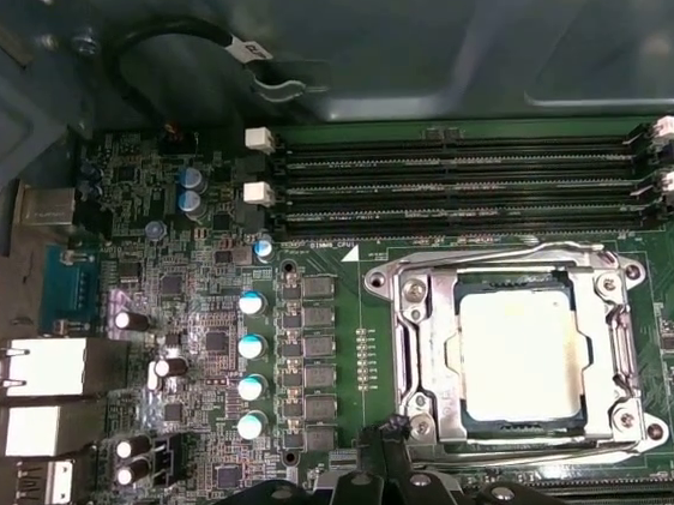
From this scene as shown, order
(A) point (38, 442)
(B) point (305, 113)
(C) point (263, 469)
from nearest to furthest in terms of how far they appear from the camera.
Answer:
(A) point (38, 442)
(C) point (263, 469)
(B) point (305, 113)

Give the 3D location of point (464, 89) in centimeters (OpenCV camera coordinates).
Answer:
(4.6, -5.9, 17.2)

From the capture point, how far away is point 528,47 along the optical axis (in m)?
0.149

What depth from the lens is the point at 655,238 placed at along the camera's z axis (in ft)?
0.575

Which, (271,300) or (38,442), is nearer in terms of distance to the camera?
(38,442)

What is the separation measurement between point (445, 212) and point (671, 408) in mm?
106

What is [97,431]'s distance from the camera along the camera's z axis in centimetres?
16.2

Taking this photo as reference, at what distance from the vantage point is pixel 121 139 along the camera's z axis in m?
0.190

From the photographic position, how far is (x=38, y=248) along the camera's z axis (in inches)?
6.41

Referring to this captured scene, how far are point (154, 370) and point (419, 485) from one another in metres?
0.097

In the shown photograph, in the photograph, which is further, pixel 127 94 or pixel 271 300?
pixel 271 300

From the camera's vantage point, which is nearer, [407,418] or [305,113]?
[407,418]

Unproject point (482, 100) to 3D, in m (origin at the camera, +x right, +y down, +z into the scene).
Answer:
(0.055, -0.057, 0.178)

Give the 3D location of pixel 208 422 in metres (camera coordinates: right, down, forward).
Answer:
(-0.045, 0.060, 0.166)

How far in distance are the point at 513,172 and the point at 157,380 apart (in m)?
0.151

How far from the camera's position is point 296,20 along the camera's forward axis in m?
0.139

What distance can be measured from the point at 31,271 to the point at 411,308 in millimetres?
129

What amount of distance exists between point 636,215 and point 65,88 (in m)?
0.194

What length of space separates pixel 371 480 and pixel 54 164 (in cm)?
15.3

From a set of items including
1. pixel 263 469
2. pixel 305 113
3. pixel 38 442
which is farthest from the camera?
pixel 305 113

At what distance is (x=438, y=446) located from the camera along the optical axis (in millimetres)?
159

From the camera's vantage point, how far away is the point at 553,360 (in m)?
0.159

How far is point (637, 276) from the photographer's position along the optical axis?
0.565ft
